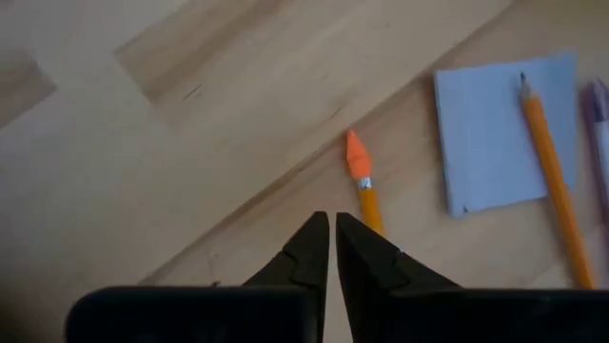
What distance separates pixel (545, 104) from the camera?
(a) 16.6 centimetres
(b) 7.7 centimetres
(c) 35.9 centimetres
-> a
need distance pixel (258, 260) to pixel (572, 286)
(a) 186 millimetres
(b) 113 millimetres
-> a
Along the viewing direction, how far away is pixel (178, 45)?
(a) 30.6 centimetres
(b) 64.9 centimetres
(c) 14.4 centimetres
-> c
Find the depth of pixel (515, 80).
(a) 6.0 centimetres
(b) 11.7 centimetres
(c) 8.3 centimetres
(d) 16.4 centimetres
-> d
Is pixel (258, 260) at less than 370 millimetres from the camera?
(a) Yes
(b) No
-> a
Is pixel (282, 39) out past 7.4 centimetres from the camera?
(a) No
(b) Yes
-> b
